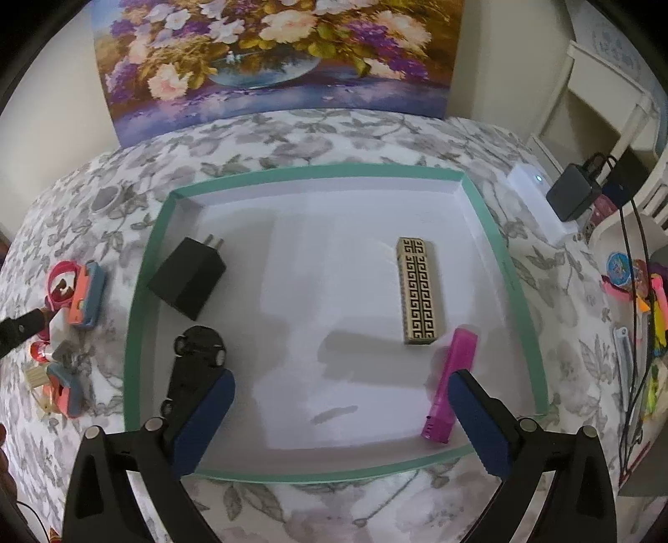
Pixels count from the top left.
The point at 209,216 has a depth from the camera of 8 inches.
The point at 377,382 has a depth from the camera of 6 inches.
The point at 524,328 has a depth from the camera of 6 inches.
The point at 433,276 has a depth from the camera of 8 inches.
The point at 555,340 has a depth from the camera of 7 inches.
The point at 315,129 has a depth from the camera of 11 inches.
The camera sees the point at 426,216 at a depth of 9 inches.
